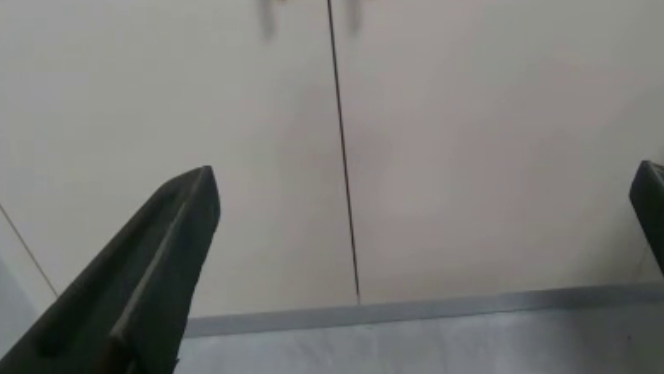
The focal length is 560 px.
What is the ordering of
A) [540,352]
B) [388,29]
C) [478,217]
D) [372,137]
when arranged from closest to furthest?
1. [388,29]
2. [372,137]
3. [478,217]
4. [540,352]

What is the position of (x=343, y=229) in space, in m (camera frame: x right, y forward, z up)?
(0.016, 0.709, -0.053)

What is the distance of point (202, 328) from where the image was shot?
905 millimetres

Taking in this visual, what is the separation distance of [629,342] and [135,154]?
0.750 meters

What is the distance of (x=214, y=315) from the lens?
2.678ft

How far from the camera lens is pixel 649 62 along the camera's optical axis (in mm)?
558

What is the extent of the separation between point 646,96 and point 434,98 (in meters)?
0.231

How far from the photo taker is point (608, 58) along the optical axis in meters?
0.558

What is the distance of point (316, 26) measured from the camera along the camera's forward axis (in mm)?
540

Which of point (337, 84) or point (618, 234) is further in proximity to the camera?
point (618, 234)

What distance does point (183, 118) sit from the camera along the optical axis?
1.983ft

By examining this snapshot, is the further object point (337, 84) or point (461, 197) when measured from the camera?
point (461, 197)

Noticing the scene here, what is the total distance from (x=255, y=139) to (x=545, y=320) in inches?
22.09

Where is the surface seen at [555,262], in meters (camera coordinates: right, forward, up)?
(0.308, 0.749, -0.103)

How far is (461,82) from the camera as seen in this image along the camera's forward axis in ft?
1.892

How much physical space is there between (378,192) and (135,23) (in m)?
0.308

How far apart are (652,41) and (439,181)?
0.876 feet

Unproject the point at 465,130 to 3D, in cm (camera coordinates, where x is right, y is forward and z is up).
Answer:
(14.7, 61.5, 6.2)

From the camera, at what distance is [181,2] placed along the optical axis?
52.7 cm

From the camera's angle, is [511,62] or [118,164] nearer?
[511,62]

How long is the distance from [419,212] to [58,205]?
0.418 meters

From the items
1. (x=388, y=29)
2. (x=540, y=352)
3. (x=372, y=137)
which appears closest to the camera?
(x=388, y=29)

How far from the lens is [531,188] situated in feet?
2.191
